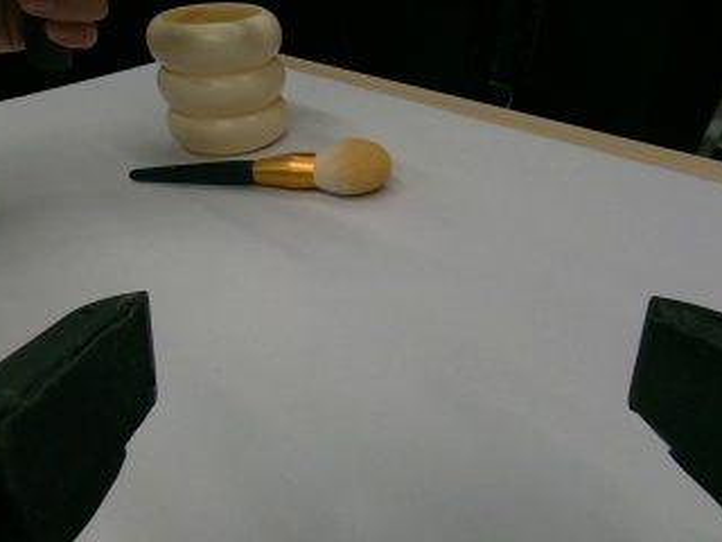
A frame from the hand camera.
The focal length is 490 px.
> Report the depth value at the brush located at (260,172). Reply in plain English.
In camera coordinates, the brush located at (260,172) has a depth of 348mm.
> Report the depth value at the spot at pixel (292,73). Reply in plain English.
In camera coordinates, the spot at pixel (292,73) has a depth of 574mm.
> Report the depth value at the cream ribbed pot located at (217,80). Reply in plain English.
In camera coordinates, the cream ribbed pot located at (217,80) has a depth of 359mm.
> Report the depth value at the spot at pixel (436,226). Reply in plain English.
In camera coordinates, the spot at pixel (436,226) has a depth of 319mm.
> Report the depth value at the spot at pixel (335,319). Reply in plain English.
In camera coordinates, the spot at pixel (335,319) has a depth of 250mm.
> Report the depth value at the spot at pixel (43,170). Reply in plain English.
In camera coordinates, the spot at pixel (43,170) has a depth of 381mm.
